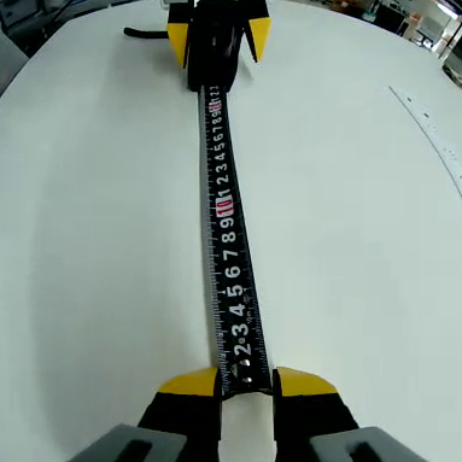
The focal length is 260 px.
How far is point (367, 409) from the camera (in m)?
0.13
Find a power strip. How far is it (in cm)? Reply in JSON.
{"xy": [450, 158], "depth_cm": 24.1}
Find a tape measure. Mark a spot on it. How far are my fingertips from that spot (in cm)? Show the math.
Where the fingertips would meet: pixel (257, 365), depth ≈ 12.5 cm
Tape measure: pixel (243, 363), depth ≈ 11.5 cm
Ahead = object depth − fingertip depth = 11.5 − 12.5 = -1.0 cm
Right of the fingertips ≈ -0.7 cm
Down from the fingertips ≈ -0.6 cm
Distance = √(ahead² + right² + down²) = √((-1.0)² + (-0.7)² + (-0.6)²) = 1.4 cm
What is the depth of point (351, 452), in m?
0.04
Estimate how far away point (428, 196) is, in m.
0.20
